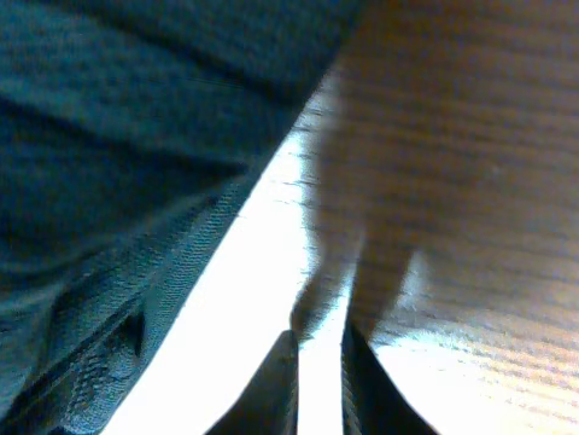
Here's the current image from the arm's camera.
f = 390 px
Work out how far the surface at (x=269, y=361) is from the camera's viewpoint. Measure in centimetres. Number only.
7.5

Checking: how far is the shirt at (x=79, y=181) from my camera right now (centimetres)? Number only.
8.8

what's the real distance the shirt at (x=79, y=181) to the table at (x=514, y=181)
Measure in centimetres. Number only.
8.8

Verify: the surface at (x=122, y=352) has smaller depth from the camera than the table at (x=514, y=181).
nope

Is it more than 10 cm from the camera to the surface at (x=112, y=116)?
nope

